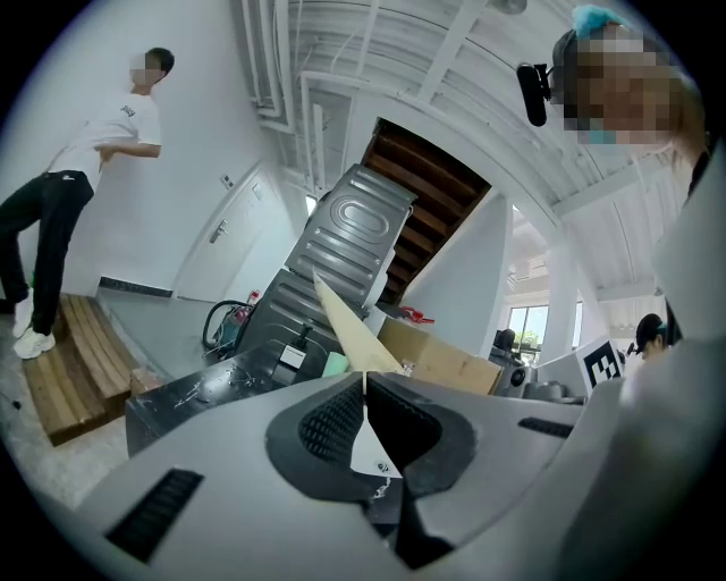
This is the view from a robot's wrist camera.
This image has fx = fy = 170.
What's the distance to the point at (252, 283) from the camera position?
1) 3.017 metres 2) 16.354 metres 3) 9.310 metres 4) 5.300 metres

1) 3.017 metres

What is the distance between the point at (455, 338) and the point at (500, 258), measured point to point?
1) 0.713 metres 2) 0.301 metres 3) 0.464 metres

1) 0.713 metres

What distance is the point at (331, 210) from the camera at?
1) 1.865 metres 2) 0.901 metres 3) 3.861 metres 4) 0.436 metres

2) 0.901 metres

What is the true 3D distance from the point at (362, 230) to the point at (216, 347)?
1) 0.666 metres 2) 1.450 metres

2) 1.450 metres

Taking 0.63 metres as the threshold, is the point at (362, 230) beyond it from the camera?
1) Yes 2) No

1) Yes

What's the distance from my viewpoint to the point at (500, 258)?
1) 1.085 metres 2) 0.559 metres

1) 1.085 metres

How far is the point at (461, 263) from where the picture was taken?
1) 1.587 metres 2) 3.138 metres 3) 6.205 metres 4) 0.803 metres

1) 1.587 metres

